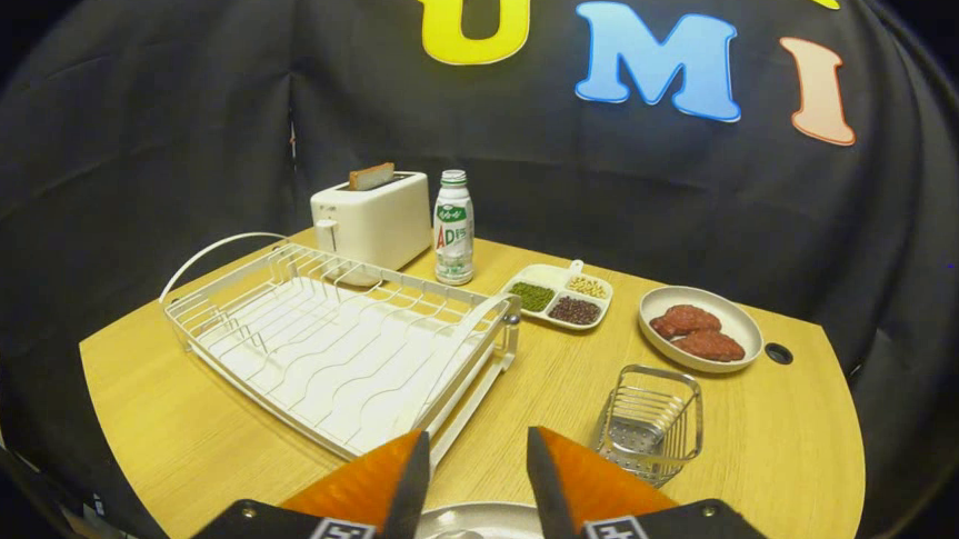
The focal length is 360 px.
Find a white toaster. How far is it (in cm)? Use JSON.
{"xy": [372, 222], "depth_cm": 48.2}
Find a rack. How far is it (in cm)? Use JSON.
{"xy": [358, 361], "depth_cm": 37.7}
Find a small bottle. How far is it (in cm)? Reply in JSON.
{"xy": [452, 222], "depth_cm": 50.0}
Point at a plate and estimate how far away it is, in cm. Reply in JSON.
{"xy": [541, 275], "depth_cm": 58.0}
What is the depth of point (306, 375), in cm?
34.7
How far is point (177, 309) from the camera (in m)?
0.349
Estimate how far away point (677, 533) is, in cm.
5.7
